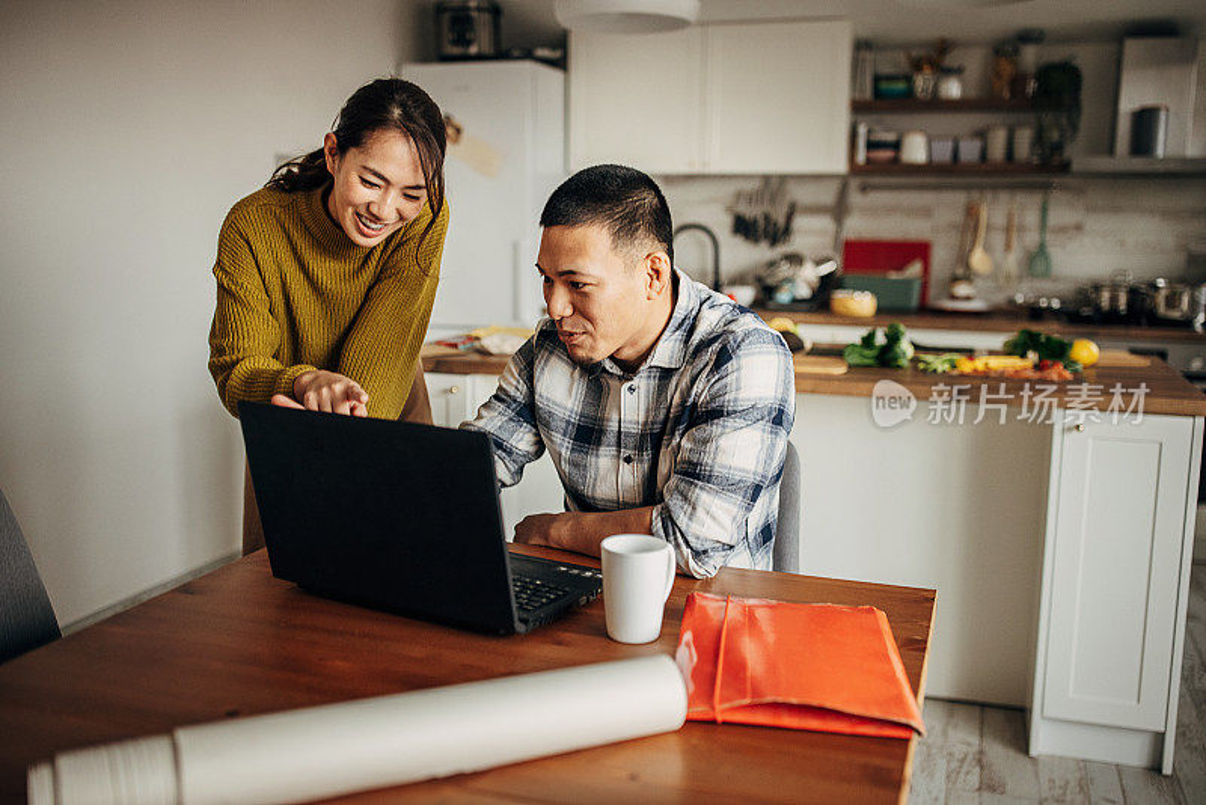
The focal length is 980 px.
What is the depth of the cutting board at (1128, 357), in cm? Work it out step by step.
Opposite edges: (1098, 357), (1151, 359)
Real size ≈ 14.5 cm
Size in the image = √((1151 - 1098)² + (359 - 357)²) = 53 px
Depth = focal length · real size / size in the image = 980 · 14.5 / 53 = 268.1 cm
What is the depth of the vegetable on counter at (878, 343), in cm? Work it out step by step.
Opposite edges: (843, 351), (914, 351)
Real size ≈ 18.9 cm
Size in the image = 914 - 843 = 71 px
Depth = focal length · real size / size in the image = 980 · 18.9 / 71 = 260.9 cm
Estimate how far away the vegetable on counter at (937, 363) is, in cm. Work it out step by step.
Opposite edges: (912, 358), (964, 357)
Real size ≈ 13.5 cm
Size in the image = √((964 - 912)² + (358 - 357)²) = 52 px
Depth = focal length · real size / size in the image = 980 · 13.5 / 52 = 254.4 cm
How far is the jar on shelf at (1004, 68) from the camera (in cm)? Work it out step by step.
Opposite edges: (1006, 43), (1001, 99)
Real size ≈ 26.1 cm
Size in the image = √((1006 - 1001)² + (99 - 43)²) = 56 px
Depth = focal length · real size / size in the image = 980 · 26.1 / 56 = 456.8 cm
